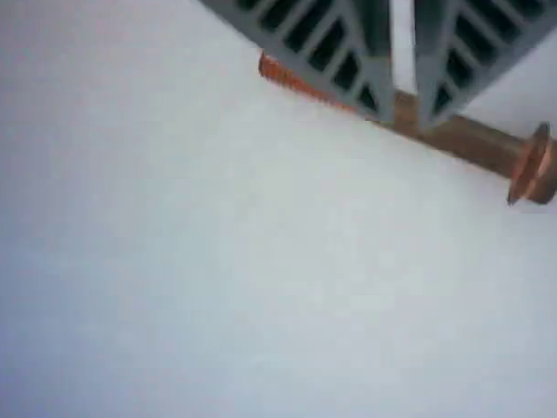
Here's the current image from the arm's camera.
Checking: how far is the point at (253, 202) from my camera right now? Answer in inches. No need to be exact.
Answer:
About 10 inches
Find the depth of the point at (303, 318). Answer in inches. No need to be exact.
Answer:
About 9 inches
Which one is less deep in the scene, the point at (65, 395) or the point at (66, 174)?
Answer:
The point at (65, 395)
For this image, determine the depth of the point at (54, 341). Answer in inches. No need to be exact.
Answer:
About 8 inches
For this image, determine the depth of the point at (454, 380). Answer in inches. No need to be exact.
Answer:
About 9 inches
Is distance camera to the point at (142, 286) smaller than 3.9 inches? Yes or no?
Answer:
No
